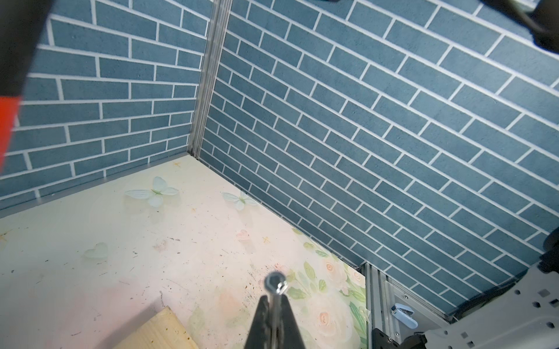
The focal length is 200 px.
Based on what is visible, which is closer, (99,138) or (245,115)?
(99,138)

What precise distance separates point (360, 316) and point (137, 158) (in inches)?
28.89

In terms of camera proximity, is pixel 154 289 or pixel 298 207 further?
pixel 298 207

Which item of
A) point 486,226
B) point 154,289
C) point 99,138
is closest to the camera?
point 154,289

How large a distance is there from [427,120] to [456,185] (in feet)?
0.566

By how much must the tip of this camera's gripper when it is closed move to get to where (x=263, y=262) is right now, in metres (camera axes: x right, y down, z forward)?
(-0.025, 0.124, 0.392)

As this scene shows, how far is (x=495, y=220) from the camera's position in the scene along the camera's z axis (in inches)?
18.97

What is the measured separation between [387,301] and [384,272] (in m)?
0.103

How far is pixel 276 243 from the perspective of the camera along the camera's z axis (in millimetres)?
551

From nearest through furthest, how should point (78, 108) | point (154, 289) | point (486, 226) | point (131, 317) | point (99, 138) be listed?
point (131, 317) < point (154, 289) < point (78, 108) < point (99, 138) < point (486, 226)

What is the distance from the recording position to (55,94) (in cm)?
34.6

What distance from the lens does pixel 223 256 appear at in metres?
0.451

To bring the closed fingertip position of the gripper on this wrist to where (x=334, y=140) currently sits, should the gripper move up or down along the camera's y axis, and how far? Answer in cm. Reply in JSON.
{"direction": "up", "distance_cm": 17.2}

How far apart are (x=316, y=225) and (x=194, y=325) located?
1.499 ft

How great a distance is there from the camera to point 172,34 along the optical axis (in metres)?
0.474

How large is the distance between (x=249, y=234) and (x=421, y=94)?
52.0cm

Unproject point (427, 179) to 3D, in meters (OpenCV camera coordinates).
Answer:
(0.398, -0.019, 0.502)

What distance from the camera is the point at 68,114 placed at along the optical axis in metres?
0.380

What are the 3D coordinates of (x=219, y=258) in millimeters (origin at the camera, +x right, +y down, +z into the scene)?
(-121, 151, 443)

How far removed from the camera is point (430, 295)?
0.620 metres

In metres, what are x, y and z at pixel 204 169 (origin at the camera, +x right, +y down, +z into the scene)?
(-0.232, -0.056, 0.662)

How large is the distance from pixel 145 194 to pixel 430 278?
2.775ft

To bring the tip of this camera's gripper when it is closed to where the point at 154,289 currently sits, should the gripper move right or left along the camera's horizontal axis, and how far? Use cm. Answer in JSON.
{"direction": "left", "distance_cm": 21.1}

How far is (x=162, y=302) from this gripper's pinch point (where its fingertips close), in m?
0.337

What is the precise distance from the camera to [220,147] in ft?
2.316

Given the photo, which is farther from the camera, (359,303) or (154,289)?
(359,303)

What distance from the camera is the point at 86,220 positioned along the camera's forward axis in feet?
1.254
